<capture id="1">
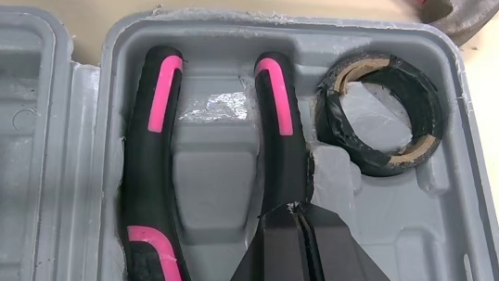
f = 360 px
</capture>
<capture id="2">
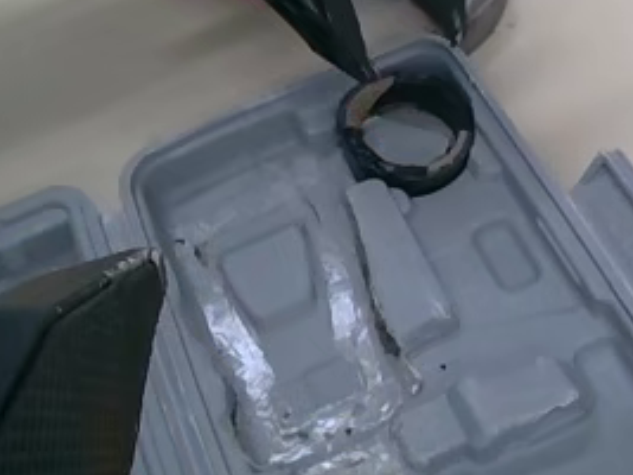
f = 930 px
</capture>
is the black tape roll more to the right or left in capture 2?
right

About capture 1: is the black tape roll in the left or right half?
right

